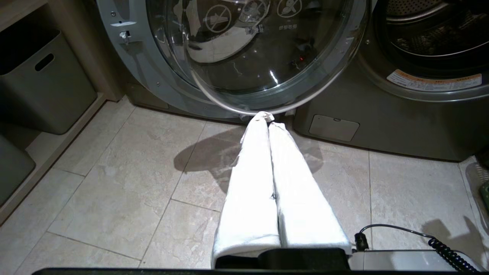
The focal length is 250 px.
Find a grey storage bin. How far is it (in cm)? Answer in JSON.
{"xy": [48, 94], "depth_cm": 87.0}
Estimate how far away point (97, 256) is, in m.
0.783
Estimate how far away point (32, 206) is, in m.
0.886
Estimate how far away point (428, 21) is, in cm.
98.6
